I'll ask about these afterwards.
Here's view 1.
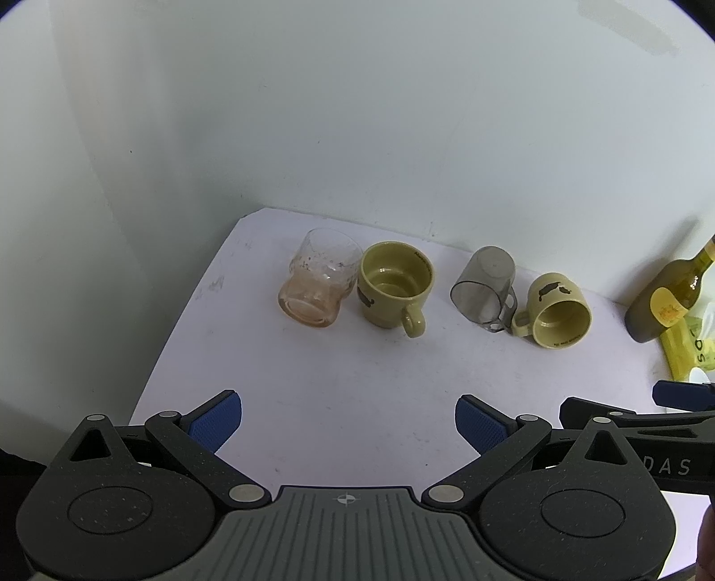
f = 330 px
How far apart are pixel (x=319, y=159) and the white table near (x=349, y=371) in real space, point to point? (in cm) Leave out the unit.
28.6
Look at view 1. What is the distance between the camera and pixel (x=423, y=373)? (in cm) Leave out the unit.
39.5
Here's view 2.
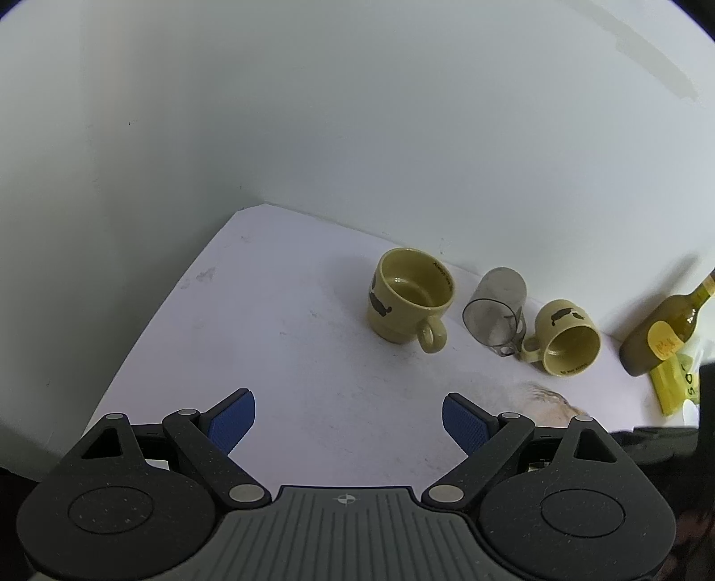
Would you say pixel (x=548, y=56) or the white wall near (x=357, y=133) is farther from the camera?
white wall near (x=357, y=133)
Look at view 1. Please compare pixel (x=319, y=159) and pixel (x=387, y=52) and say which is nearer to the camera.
pixel (x=387, y=52)
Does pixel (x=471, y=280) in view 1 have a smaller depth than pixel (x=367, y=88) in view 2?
no
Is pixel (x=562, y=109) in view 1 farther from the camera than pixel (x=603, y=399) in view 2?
no
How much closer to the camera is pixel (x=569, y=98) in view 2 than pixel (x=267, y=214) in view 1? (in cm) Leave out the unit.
24.3
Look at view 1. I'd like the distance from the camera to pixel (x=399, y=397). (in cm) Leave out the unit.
37.7
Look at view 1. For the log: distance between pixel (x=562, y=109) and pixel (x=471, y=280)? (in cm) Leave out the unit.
25.6
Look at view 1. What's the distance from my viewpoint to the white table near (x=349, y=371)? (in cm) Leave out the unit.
39.1
